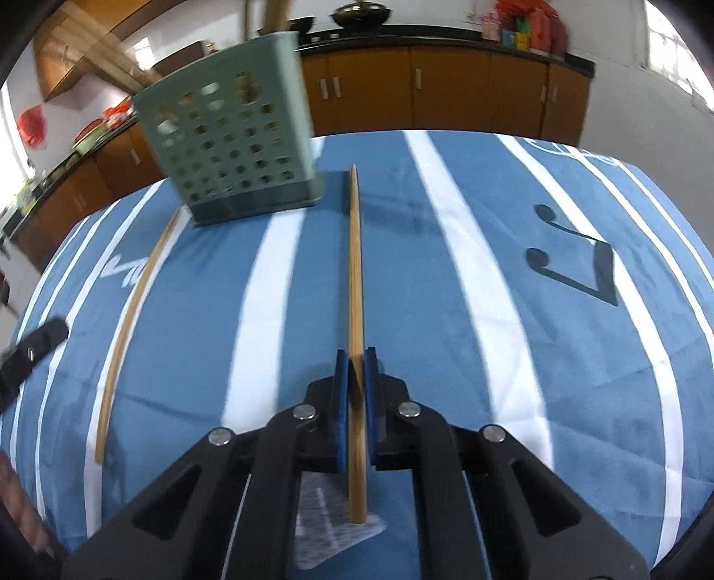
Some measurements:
(1) Estimate the distance from the camera to the spot at pixel <529, 170>. In m, please.
Solution: 0.236 metres
(2) Which one's nearer, the spot at pixel <143, 256> or the spot at pixel <281, 380>?
Solution: The spot at pixel <281, 380>
(3) Which is farther out, the spot at pixel <387, 473> or the spot at pixel <127, 238>?
Solution: The spot at pixel <127, 238>
